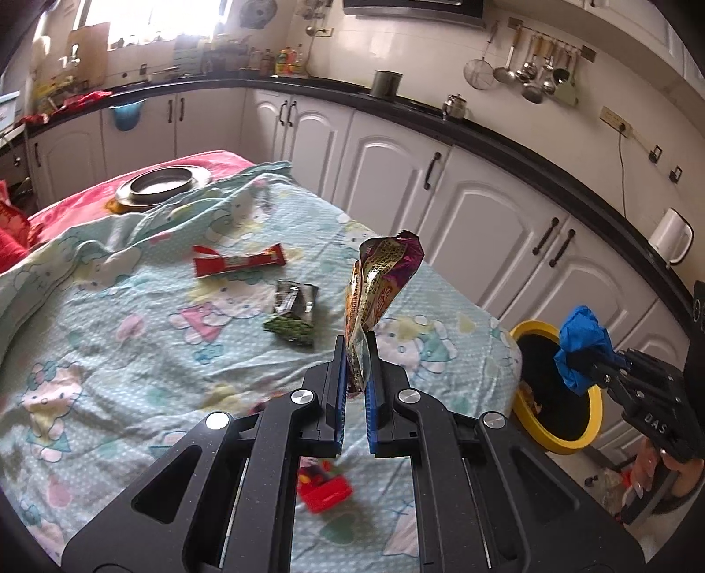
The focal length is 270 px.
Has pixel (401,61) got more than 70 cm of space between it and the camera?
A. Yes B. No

A

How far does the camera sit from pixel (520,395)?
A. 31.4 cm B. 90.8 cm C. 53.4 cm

A

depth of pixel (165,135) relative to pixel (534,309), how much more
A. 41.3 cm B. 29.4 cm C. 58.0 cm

B

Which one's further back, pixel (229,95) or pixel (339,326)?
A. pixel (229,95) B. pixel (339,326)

A

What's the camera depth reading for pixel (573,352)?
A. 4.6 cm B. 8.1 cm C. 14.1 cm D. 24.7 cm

C

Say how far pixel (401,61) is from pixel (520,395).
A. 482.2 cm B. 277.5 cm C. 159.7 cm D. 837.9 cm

C

